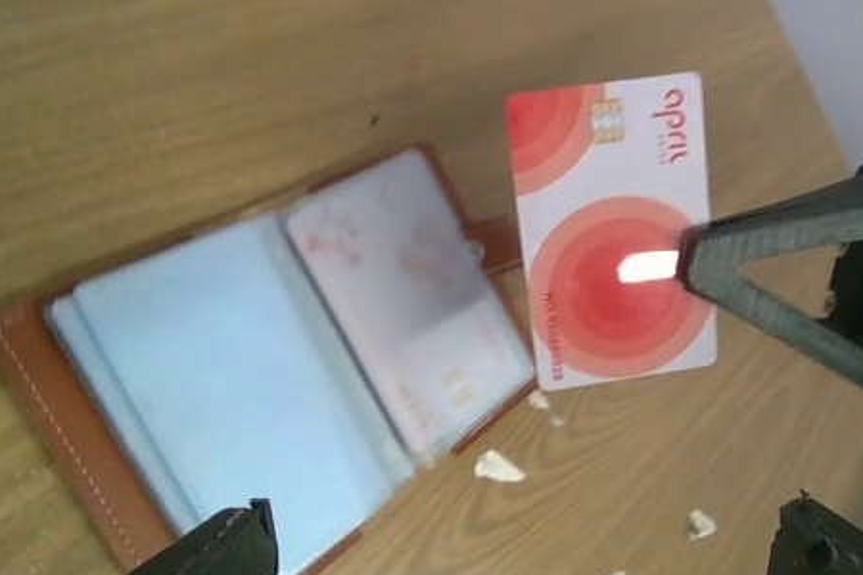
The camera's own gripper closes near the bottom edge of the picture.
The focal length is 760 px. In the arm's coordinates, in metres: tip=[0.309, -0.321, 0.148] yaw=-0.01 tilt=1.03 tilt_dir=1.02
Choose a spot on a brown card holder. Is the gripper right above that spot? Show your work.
Brown card holder: at (25, 351)
Spot straight below the gripper: (171, 568)
Offset right in the picture ≈ -0.044 m
Offset up in the picture ≈ 0.051 m
Picture right, in the arm's axes = (cos(yaw), sin(yaw)) = (cos(-0.01), sin(-0.01)) = (1.000, -0.010)
Picture up, in the arm's axes = (-sin(yaw), cos(yaw)) = (0.010, 1.000)
Move = offset right × picture right + offset up × picture up = -0.044 × (1.000, -0.010) + 0.051 × (0.010, 1.000) = (-0.043, 0.051) m
Goal = tip + move = (0.309, -0.321) + (-0.043, 0.051) = (0.266, -0.270) m
Length of the move = √((-0.043)² + 0.051²) = 0.067 m
Lined up (within 0.02 m)? 0.067 ≥ 0.02, so no
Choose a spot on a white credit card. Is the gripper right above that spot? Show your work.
White credit card: at (608, 158)
Spot straight below the gripper: (171, 568)
Offset right in the picture ≈ 0.067 m
Offset up in the picture ≈ 0.103 m
Picture right, in the arm's axes = (cos(yaw), sin(yaw)) = (cos(-0.01), sin(-0.01)) = (1.000, -0.010)
Picture up, in the arm's axes = (-sin(yaw), cos(yaw)) = (0.010, 1.000)
Move = offset right × picture right + offset up × picture up = 0.067 × (1.000, -0.010) + 0.103 × (0.010, 1.000) = (0.068, 0.102) m
Goal = tip + move = (0.309, -0.321) + (0.068, 0.102) = (0.377, -0.219) m
Length of the move = √(0.068² + 0.102²) = 0.123 m
Lined up (within 0.02 m)? 0.123 ≥ 0.02, so no
